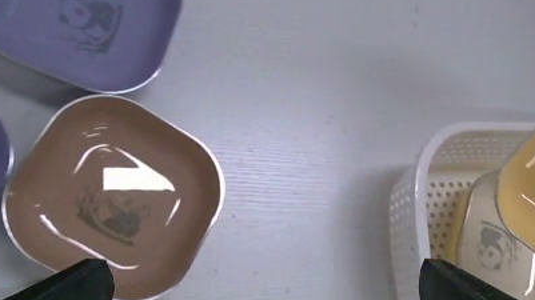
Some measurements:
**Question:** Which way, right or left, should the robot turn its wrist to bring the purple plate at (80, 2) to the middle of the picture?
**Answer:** left

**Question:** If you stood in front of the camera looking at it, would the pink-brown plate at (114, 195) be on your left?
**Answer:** no

